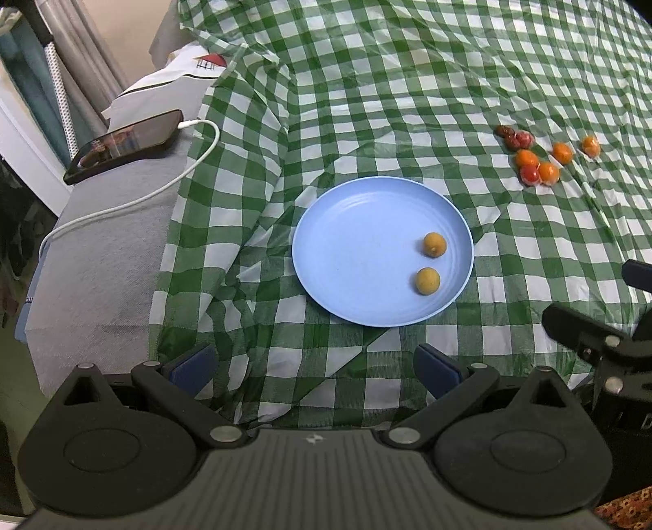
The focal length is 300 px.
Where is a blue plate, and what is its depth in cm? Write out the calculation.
Position in the image: (346, 227)
Edges: (291, 251), (474, 251)
Apparent span = 474 − 291 = 183 px
True span ≈ 19.8 cm
Depth = focal length × true span ÷ apparent span = 300 × 19.8 ÷ 183 = 32.5 cm
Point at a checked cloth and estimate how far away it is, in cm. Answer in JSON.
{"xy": [367, 102], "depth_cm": 50.1}
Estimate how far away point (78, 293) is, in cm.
18.9
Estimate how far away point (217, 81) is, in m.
0.369
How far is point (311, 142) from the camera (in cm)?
46.3
